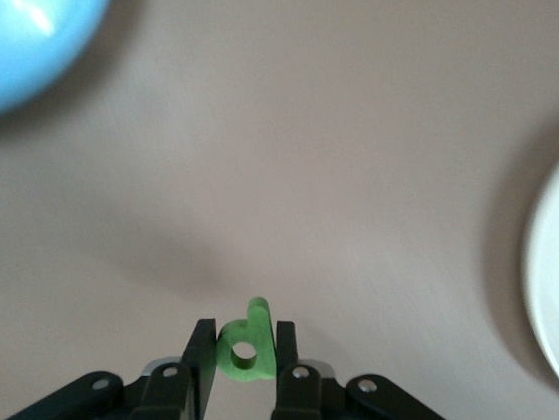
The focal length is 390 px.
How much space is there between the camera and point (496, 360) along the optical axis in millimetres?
238

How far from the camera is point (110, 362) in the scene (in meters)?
0.218

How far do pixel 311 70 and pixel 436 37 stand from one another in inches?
3.07

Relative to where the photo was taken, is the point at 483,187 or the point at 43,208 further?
the point at 483,187

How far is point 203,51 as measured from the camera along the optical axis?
0.720ft

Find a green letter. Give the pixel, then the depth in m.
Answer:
[258,338], 0.149 m

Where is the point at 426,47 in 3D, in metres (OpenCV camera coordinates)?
(0.087, -0.096, 0.231)

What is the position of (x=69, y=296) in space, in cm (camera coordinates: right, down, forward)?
(-11.9, 4.9, 21.5)

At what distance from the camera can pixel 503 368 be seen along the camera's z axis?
23.8cm

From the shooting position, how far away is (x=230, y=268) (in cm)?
22.3

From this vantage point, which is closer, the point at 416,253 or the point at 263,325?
the point at 263,325

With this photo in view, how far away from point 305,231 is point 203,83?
10.3 cm

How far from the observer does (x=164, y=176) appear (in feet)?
0.718

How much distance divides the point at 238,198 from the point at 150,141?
0.059 m

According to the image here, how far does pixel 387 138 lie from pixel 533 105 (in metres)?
0.093

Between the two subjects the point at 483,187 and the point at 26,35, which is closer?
the point at 26,35

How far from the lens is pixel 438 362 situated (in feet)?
0.770

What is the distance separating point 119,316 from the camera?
0.218m
